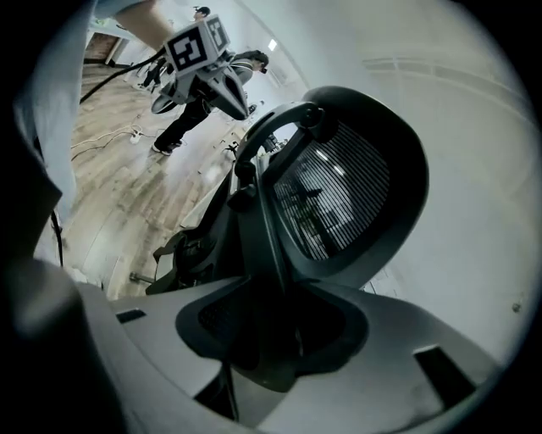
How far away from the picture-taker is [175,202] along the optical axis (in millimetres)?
1108

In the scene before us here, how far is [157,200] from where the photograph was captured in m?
0.934

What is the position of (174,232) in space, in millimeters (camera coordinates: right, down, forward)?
(-855, 161, 955)

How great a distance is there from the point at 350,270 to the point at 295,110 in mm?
178

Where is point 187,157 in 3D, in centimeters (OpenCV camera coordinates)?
(-120.3, -82.0, 154.7)

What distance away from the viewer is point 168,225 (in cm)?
94.0

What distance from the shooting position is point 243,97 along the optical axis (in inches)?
8.56

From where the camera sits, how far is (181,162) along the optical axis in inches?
55.25

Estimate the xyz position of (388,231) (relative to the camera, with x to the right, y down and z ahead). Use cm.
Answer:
(12.2, 1.8, 10.5)

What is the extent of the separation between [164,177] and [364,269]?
162.9 cm

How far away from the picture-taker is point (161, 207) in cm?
94.2

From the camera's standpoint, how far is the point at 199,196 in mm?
1441

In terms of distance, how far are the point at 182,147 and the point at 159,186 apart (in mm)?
917

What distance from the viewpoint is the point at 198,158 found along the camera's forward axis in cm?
176.6

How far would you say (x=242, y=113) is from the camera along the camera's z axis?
214 mm
